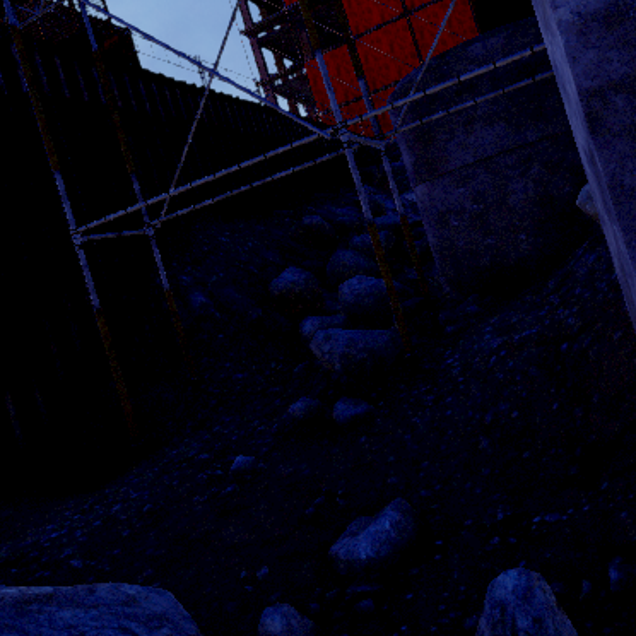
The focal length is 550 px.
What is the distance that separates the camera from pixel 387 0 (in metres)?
34.0

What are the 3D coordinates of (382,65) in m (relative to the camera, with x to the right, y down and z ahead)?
(4.38, -17.20, 35.17)

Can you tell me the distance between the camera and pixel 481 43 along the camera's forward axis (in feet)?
22.3

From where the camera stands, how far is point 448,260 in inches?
325

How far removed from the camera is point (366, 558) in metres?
3.47

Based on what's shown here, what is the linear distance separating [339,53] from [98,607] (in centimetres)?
3896

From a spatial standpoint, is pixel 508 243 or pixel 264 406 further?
pixel 264 406

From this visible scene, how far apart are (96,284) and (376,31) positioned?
31.7m

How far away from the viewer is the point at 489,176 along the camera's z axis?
7208 mm

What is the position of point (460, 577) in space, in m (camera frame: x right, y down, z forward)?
(0.78, 1.38, 3.19)

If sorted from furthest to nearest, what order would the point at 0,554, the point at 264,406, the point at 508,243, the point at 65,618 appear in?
the point at 264,406 → the point at 508,243 → the point at 0,554 → the point at 65,618

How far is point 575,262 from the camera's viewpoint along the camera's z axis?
5.58 metres

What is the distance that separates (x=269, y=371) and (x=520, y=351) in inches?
200

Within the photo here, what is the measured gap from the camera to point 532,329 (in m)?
5.00

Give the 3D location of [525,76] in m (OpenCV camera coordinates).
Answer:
(2.72, -3.17, 6.77)

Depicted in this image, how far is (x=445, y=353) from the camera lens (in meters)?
6.23

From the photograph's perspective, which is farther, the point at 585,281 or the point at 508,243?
the point at 508,243

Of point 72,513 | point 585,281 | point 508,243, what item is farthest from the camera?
point 508,243

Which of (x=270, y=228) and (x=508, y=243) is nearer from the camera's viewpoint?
(x=508, y=243)

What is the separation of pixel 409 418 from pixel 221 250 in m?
8.54

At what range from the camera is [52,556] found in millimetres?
5274

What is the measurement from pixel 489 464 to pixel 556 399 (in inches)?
27.1

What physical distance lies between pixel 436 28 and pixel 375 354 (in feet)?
110
